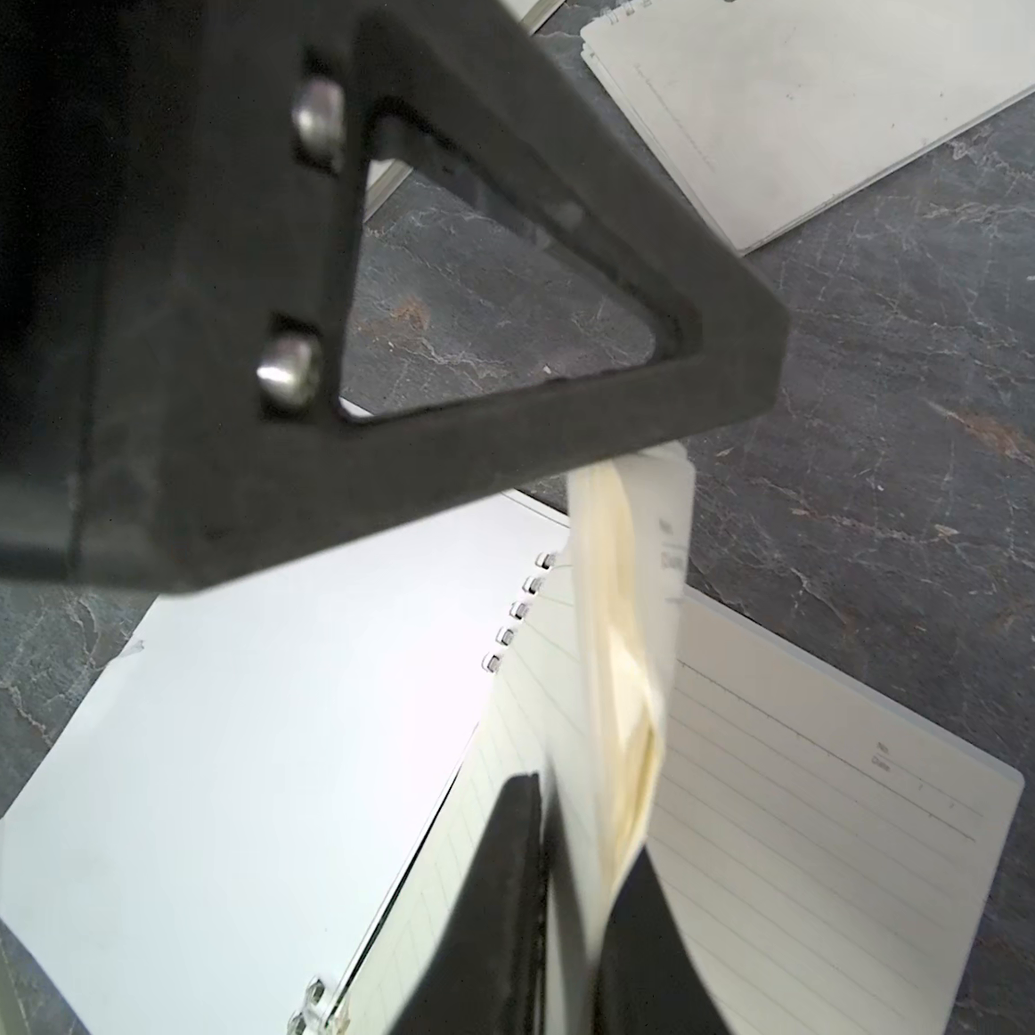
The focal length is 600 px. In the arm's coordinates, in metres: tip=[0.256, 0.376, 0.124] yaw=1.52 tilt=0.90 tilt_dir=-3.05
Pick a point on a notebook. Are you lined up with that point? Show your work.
Notebook: at (790, 79)
Spot straight below the gripper: (563, 827)
Gap right in the image: about 0.092 m
Gap up in the image: about 0.294 m
Image right, in the arm's axes = (cos(yaw), sin(yaw)) = (cos(1.52), sin(1.52)) = (0.051, 0.999)
Image up, in the arm's axes = (-sin(yaw), cos(yaw)) = (-0.999, 0.051)
Move = gap right * image right + gap up * image up = 0.092 * (0.051, 0.999) + 0.294 * (-0.999, 0.051) = (-0.289, 0.107) m
New position = tip + move = (0.256, 0.376) + (-0.289, 0.107) = (-0.033, 0.483) m
Length of the move = sqrt((-0.289)^2 + 0.107^2) = 0.308 m
Lined up (within 0.02 m)? 0.308 >= 0.02, so no
